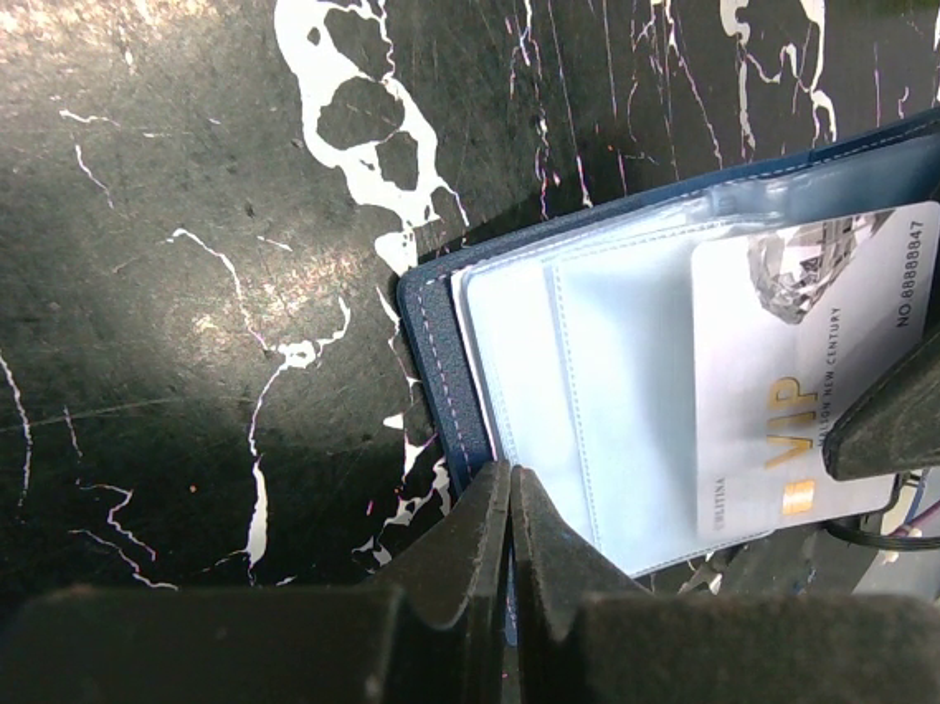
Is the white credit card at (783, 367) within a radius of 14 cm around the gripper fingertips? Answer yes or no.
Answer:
Yes.
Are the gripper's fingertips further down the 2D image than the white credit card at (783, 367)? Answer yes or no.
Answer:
Yes.
